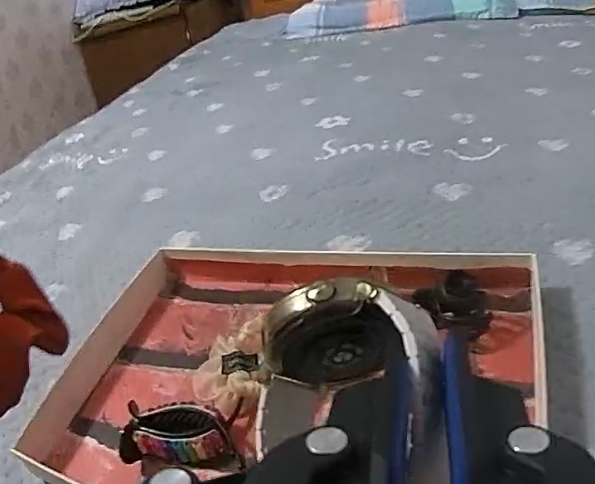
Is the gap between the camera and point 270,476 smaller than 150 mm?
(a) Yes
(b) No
a
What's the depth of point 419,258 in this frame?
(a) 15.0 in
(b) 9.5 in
a
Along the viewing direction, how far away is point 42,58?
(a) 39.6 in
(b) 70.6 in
b
